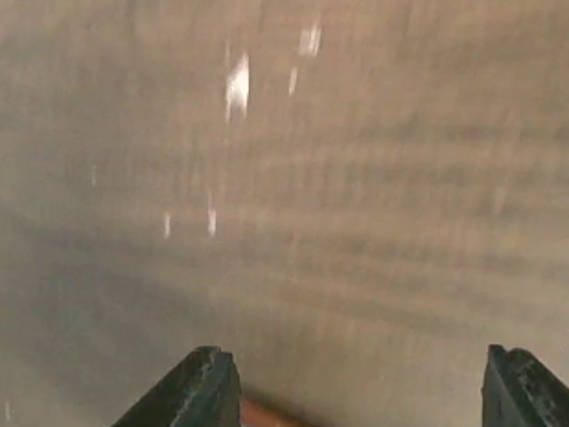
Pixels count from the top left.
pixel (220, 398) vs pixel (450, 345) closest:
pixel (220, 398)
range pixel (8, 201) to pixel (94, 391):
138 mm
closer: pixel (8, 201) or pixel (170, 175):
pixel (170, 175)
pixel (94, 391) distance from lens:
387 mm
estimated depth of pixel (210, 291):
310 mm
